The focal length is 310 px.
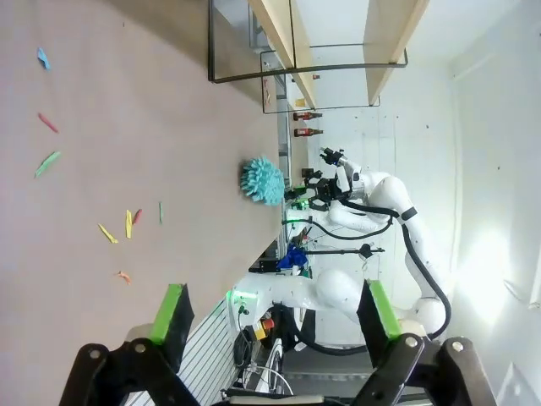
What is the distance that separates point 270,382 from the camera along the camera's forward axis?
1023 mm

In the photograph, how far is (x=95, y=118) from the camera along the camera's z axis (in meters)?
0.261

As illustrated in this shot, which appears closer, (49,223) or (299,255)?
(49,223)

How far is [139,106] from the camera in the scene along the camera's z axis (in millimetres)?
333

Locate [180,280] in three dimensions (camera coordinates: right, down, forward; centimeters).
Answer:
(-12.9, 10.4, 41.8)

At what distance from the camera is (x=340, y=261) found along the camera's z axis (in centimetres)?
268.5

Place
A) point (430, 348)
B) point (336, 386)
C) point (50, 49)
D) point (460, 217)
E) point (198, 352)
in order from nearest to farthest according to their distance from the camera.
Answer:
1. point (430, 348)
2. point (50, 49)
3. point (198, 352)
4. point (336, 386)
5. point (460, 217)

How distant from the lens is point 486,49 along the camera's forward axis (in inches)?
68.50

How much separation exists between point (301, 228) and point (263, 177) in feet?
4.387

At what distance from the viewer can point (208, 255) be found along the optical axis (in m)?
0.516

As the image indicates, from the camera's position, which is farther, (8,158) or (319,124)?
(319,124)

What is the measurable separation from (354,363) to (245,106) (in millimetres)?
2341

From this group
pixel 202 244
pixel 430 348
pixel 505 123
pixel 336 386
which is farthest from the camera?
pixel 336 386

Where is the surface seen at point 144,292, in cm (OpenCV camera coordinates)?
(-14.9, 10.1, 33.6)

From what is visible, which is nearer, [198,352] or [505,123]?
[198,352]

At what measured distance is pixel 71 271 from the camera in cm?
22.9

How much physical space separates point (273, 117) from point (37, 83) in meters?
0.905

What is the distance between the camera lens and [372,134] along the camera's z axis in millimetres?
2601

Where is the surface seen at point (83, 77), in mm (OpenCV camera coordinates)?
(-181, -126, 239)

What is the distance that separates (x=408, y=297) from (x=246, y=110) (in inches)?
98.75

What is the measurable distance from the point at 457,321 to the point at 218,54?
2.763 meters

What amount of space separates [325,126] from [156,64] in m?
2.482

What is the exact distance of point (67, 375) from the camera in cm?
19.8
